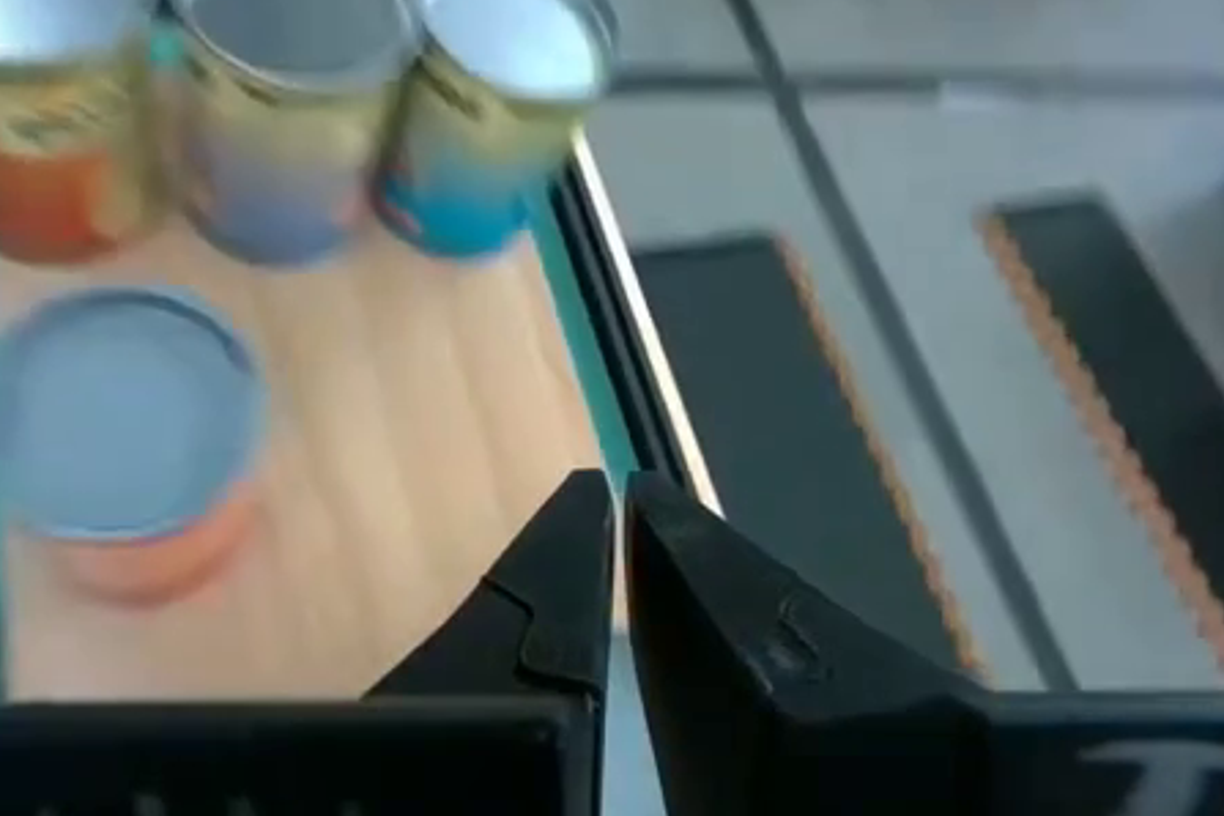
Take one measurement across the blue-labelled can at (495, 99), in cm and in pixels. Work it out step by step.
Real span ≈ 5.4 cm
Opposite edges: (407, 86), (581, 113)
Span in the image = √((581 − 407)² + (113 − 86)²) = 176 px
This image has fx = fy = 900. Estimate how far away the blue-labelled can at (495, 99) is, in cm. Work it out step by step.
Distance from the camera = focal length × real span / span in the image = 900 × 5.4 / 176 = 27.6 cm
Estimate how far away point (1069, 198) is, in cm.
209.5
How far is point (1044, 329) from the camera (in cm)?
187.3
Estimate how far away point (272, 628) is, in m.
0.268
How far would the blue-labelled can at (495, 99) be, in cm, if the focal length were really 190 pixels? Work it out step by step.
Distance from the camera = focal length × real span / span in the image = 190 × 5.4 / 176 = 5.8 cm
